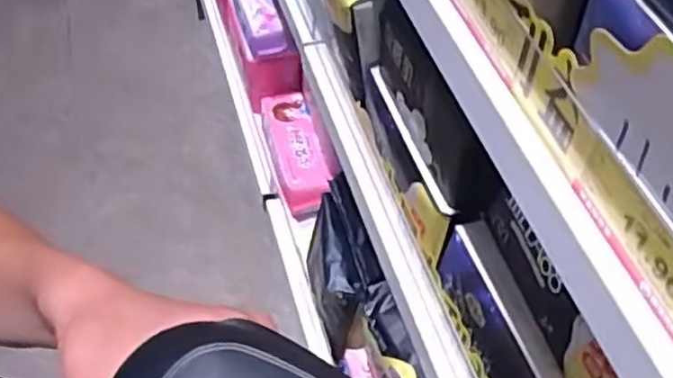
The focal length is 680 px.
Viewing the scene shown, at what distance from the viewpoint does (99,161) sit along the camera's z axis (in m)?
1.300

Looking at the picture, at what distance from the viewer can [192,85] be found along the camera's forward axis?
4.477 feet

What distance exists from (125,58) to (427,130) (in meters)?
1.097

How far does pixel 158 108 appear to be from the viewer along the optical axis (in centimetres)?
133.3

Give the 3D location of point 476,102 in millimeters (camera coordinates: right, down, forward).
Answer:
(79, -49, 383)

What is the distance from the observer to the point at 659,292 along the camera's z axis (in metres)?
0.277

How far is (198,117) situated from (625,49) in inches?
43.99

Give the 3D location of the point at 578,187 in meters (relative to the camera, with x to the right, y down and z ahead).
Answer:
(0.113, -0.001, 0.319)

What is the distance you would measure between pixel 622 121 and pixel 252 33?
79.4cm

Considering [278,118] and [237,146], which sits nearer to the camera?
[278,118]

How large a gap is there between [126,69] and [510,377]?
1166 mm

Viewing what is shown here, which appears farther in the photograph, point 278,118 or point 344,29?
point 278,118

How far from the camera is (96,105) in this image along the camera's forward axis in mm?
1352

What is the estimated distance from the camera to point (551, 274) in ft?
1.398

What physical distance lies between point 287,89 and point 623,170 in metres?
0.839

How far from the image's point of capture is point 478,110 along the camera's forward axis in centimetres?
38.1

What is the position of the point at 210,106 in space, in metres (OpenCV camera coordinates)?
(-0.244, -0.159, 1.312)

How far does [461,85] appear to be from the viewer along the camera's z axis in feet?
1.308

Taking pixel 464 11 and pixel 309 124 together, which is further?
pixel 309 124

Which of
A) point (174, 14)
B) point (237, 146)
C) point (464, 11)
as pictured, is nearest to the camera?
point (464, 11)

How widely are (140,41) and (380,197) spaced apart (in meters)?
1.039

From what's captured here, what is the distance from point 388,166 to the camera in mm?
604

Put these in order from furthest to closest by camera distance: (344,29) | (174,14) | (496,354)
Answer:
(174,14), (344,29), (496,354)
